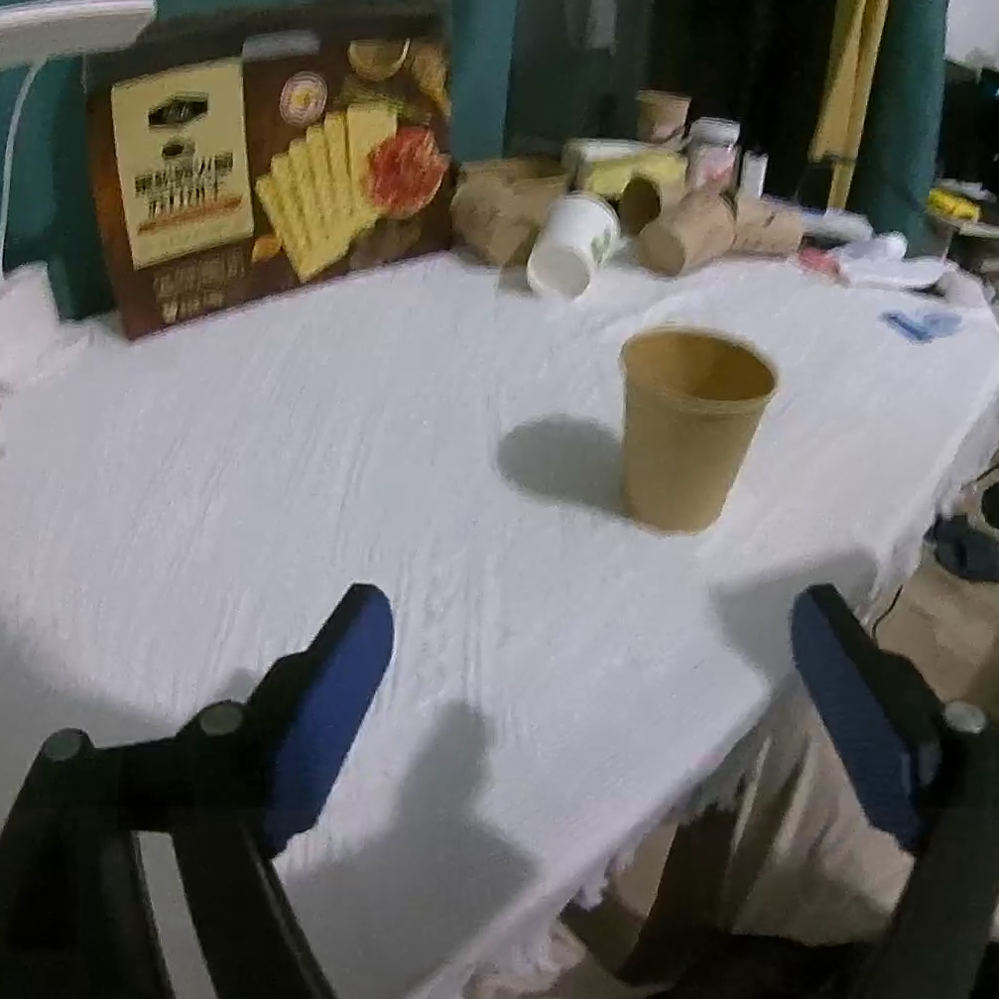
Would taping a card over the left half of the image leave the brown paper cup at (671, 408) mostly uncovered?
Yes.
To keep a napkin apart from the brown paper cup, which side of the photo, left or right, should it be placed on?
Left.
